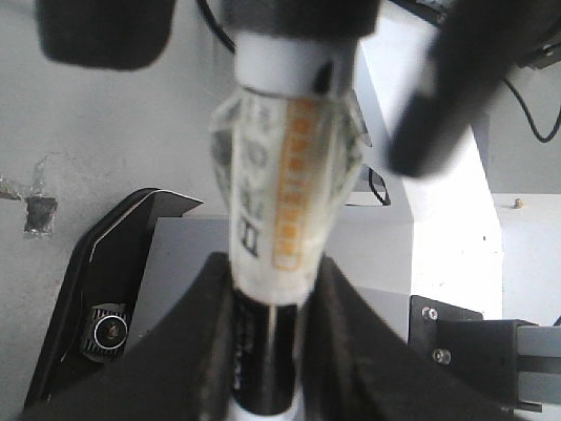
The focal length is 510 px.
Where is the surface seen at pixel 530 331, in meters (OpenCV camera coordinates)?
(0.138, 0.066, 0.295)

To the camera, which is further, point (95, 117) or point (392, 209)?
point (95, 117)

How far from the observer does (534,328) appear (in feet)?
0.96

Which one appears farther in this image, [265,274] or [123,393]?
[265,274]

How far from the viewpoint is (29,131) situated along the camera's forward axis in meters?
0.96

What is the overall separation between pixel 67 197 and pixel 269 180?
3.193ft

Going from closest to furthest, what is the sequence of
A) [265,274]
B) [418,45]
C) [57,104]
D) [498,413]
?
1. [498,413]
2. [265,274]
3. [418,45]
4. [57,104]

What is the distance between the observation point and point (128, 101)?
108.0 cm

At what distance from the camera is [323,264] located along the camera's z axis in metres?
0.11

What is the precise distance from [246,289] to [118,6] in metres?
0.06

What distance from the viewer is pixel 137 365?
0.07 m

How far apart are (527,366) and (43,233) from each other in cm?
86.1

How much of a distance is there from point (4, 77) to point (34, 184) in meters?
0.21

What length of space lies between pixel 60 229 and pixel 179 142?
0.31 metres

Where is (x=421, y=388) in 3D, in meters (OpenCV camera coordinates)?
(0.018, 0.023, 0.069)

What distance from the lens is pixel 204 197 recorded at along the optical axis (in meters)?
1.14

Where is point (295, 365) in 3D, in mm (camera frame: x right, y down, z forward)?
(3, 33, 112)

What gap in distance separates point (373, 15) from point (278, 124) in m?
0.02

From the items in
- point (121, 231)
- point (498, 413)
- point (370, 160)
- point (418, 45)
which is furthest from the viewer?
point (121, 231)

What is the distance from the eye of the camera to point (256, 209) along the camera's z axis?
9.3 centimetres

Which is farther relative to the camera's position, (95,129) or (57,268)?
(95,129)

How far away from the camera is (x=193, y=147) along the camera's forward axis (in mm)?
1145

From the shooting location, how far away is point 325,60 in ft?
0.25
